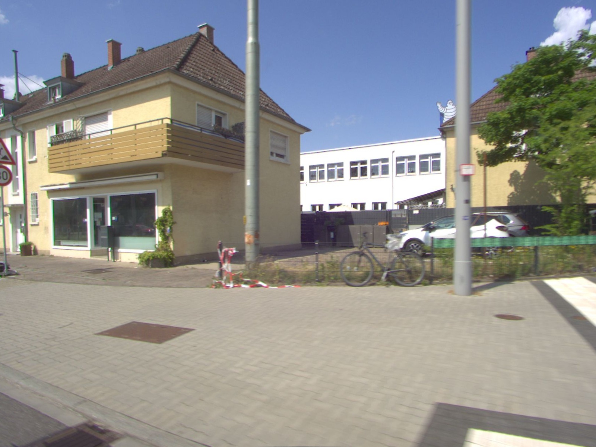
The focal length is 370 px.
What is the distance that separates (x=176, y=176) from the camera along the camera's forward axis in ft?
42.4

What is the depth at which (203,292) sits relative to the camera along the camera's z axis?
25.2ft

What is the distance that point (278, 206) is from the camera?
18.4m

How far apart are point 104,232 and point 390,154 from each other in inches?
1433

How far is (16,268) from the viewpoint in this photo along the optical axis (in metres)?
12.4

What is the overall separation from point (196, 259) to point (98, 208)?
623 cm

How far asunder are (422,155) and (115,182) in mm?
36115

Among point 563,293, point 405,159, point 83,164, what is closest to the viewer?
point 563,293

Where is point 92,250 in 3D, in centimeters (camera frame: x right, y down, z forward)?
(-860, 110, 1538)

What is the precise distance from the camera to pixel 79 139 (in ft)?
45.7

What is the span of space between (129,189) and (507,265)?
12828 mm

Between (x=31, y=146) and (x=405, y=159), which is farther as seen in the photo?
(x=405, y=159)

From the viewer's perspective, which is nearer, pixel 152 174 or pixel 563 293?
pixel 563 293

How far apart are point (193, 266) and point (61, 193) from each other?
8438 mm

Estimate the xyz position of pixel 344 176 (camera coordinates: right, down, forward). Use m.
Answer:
(6.05, -5.85, 47.49)

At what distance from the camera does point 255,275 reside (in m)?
8.44

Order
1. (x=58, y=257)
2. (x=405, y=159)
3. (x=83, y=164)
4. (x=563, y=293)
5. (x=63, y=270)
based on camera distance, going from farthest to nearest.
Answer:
(x=405, y=159), (x=58, y=257), (x=83, y=164), (x=63, y=270), (x=563, y=293)

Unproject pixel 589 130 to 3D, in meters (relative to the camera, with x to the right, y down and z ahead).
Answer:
(7.62, -2.35, 9.55)

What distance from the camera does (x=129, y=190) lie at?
1396 centimetres

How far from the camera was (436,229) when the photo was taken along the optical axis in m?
13.4

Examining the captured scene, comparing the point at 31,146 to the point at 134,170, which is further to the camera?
the point at 31,146

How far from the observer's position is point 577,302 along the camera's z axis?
20.0ft

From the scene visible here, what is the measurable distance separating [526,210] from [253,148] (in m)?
14.2
